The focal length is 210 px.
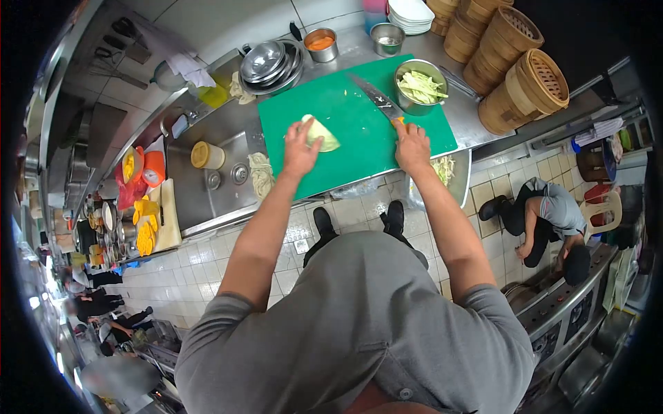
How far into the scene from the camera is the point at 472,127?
0.589 metres

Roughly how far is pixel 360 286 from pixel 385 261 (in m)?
0.080

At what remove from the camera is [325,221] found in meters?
1.501

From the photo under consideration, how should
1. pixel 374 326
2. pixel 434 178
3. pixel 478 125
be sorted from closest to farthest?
pixel 374 326 → pixel 434 178 → pixel 478 125

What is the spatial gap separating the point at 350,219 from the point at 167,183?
1181 mm

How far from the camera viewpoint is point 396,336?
18.6 cm

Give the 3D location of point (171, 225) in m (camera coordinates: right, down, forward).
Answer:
(-0.755, 0.111, 0.739)

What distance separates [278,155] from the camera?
0.648m

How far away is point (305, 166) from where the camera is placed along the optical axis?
21.06 inches

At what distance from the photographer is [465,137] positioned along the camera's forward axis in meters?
0.595

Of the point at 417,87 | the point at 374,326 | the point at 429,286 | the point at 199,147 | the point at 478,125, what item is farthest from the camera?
the point at 199,147

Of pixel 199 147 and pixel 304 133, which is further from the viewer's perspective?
pixel 199 147

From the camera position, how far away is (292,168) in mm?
529

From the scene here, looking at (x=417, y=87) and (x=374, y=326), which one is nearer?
(x=374, y=326)

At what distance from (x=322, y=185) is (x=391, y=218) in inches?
36.64

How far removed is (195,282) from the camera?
5.919ft

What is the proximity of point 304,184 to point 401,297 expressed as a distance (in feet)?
1.554

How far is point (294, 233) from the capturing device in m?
1.559

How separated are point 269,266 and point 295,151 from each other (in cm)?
29.9

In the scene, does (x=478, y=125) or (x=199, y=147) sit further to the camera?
(x=199, y=147)

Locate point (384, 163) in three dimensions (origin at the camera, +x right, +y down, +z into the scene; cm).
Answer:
(14.0, -11.2, 61.7)

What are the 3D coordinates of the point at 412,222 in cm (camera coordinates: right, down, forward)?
(53.2, 14.9, 144.0)

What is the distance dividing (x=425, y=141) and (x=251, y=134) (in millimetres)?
595
